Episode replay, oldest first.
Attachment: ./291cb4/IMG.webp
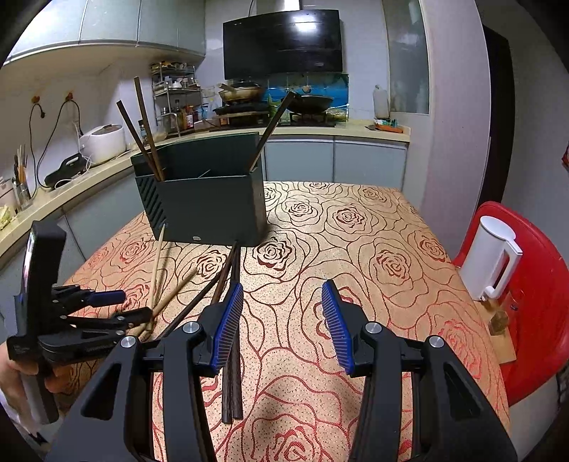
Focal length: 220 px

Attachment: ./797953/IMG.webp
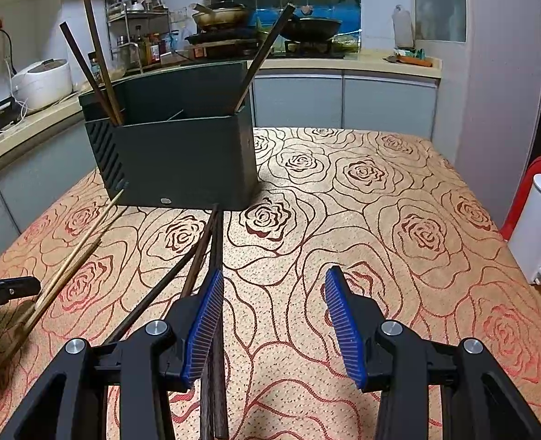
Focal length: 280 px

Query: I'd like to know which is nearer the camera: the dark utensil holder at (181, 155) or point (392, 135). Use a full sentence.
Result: Of the dark utensil holder at (181, 155) and point (392, 135), the camera is closer to the dark utensil holder at (181, 155).
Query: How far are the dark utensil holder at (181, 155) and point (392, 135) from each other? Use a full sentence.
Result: The Euclidean distance from the dark utensil holder at (181, 155) to point (392, 135) measures 41.2 cm.
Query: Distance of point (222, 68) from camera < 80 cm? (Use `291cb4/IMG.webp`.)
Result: No.
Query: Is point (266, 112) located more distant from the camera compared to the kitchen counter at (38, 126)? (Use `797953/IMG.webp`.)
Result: Yes.
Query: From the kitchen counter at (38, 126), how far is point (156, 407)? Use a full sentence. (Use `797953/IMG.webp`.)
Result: In the real scene, the kitchen counter at (38, 126) and point (156, 407) are separated by 88.0 cm, point to point.
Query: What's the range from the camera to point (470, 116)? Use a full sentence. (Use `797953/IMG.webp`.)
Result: The z-distance from the camera to point (470, 116) is 66.8 cm.
